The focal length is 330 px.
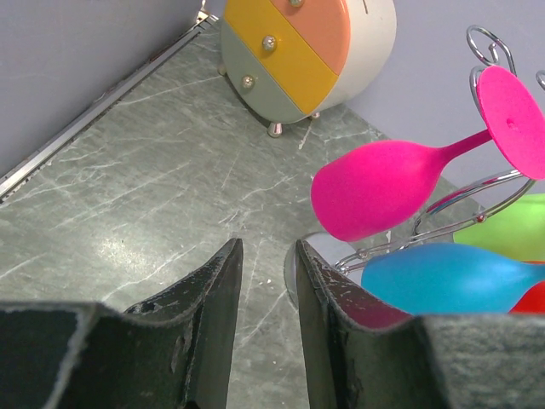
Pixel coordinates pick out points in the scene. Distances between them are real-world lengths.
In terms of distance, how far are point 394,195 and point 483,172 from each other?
66.3 cm

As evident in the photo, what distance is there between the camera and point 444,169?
0.807m

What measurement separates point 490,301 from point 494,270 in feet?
0.069

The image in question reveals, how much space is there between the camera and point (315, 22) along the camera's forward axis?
1.449 feet

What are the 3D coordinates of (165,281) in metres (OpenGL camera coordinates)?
(-0.124, -0.087, -0.388)

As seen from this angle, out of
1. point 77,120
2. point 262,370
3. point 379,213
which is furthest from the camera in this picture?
point 77,120

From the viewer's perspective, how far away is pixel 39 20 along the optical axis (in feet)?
1.014

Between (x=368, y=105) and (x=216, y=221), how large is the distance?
485mm

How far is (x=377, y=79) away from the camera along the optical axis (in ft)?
2.301

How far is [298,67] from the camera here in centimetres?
48.5

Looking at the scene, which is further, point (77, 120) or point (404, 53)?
point (404, 53)

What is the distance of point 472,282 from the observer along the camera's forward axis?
224mm

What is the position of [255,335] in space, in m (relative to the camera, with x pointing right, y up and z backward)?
(-0.019, -0.157, -0.406)

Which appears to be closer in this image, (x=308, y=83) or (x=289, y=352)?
(x=289, y=352)

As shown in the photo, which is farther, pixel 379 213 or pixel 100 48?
pixel 100 48

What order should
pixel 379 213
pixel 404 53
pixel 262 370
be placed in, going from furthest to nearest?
1. pixel 404 53
2. pixel 262 370
3. pixel 379 213

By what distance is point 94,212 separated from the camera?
38.8cm

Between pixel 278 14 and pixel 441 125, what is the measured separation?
457 mm

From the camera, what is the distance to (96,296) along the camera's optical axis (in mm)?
347

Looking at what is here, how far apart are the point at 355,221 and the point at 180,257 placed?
0.750 feet

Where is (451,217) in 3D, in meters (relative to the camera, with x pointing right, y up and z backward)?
(0.409, -0.025, -0.751)

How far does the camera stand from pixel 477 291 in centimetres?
22.1

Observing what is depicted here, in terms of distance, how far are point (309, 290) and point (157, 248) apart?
13.13 inches
